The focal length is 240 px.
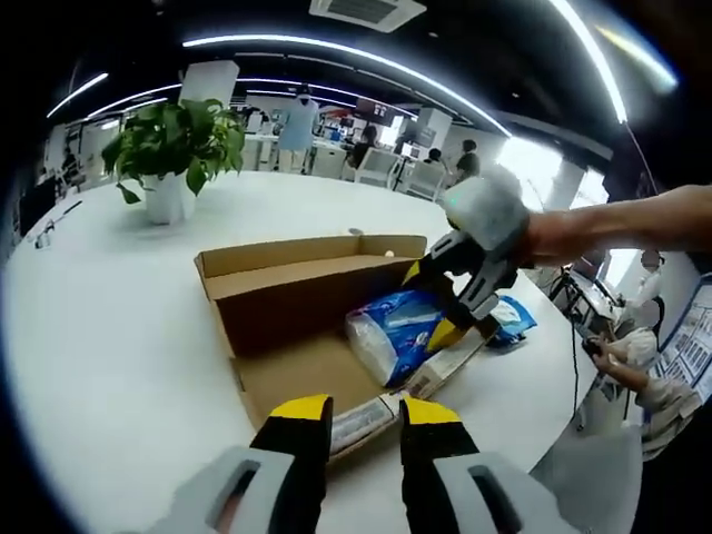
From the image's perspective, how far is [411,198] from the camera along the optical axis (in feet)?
3.67

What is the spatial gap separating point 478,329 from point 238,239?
1.481ft

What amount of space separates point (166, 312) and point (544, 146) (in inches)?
212.69

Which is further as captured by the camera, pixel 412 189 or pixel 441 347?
pixel 412 189

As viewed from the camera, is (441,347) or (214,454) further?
(441,347)

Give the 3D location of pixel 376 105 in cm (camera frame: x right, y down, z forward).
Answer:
(13.6, -249.0, 243.8)

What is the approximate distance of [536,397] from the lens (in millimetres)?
292

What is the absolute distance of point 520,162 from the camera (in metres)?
3.50

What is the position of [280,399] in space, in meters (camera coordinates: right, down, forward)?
(-0.085, 0.110, 0.205)

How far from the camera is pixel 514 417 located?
0.25 metres

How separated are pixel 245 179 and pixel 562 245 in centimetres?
93.9

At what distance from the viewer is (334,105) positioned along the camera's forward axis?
469.9 cm

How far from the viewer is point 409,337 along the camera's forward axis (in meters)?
0.26

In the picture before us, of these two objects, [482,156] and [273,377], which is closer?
[273,377]

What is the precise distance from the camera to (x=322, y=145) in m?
2.51

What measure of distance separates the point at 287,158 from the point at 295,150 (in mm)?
136

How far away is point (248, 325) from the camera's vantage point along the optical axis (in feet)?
0.69
